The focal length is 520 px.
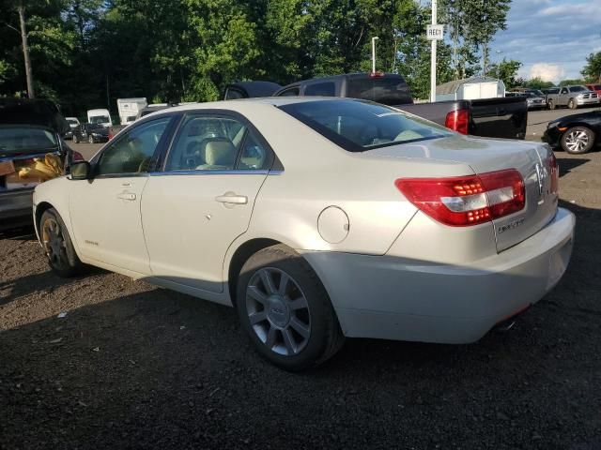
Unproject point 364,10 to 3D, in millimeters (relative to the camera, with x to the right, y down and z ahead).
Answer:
(7698, -25680, 62250)

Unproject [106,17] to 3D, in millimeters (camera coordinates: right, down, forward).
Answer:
(-21984, -23581, 58969)

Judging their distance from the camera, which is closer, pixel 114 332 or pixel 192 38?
pixel 114 332

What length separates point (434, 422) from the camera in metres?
2.48

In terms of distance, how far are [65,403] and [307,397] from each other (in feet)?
4.28

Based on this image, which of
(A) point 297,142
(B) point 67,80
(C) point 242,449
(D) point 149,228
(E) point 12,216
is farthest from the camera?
(B) point 67,80

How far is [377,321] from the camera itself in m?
2.59

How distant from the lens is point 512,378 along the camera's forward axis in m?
2.82

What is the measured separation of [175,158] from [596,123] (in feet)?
34.4

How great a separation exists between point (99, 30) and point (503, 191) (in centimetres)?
6112

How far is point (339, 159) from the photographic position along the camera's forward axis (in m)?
2.76

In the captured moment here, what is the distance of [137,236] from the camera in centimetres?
380

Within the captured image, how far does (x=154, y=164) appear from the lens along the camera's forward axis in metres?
3.74

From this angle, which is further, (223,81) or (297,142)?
(223,81)

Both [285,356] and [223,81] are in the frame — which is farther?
[223,81]

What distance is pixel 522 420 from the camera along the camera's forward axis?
8.07 feet

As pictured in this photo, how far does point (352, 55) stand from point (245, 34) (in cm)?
2209

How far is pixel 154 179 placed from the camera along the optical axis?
3656 mm

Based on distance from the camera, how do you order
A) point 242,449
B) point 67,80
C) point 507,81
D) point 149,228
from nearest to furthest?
point 242,449, point 149,228, point 67,80, point 507,81

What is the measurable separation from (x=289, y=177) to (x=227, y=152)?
640 mm

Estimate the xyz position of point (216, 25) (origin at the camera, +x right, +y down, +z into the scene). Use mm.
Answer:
(-7827, -18583, 48438)

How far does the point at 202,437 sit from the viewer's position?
246 centimetres

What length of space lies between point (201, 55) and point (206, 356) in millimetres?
49734
